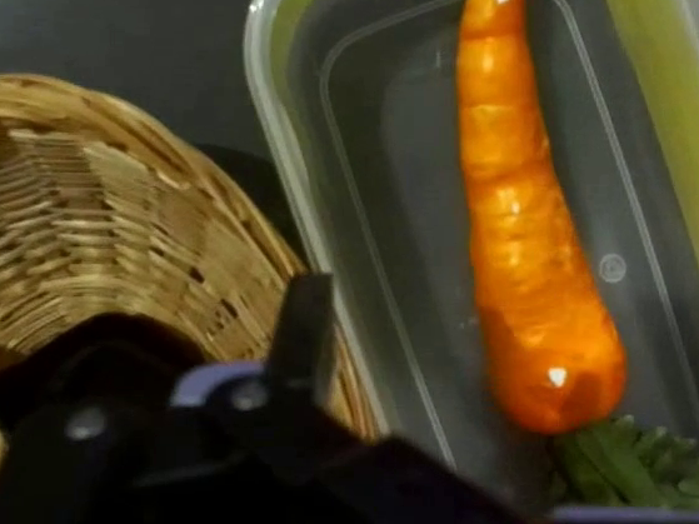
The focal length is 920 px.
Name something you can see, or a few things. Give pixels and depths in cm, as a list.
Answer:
- black spoon [101,359]: 26.8 cm

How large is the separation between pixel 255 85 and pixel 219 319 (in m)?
0.078

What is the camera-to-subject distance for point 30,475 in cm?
10.3

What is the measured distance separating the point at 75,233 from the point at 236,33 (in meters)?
0.076

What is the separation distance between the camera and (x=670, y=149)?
268 mm

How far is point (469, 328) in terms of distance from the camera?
290 mm

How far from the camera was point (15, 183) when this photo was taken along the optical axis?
24.4cm

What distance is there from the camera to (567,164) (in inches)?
11.17

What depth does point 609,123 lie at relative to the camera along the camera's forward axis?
0.281 meters

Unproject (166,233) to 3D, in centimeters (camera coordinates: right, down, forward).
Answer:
(-5.0, -0.8, 25.8)

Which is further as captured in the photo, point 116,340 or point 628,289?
point 628,289

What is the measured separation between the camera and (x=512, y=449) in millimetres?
294

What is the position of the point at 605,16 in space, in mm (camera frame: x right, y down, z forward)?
(78, -74, 270)

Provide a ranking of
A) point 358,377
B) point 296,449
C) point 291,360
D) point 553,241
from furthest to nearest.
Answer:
point 553,241
point 358,377
point 291,360
point 296,449

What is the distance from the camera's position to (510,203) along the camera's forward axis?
251 mm

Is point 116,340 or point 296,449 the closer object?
point 296,449

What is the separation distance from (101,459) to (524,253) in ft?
0.545

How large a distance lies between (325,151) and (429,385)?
8.1 centimetres
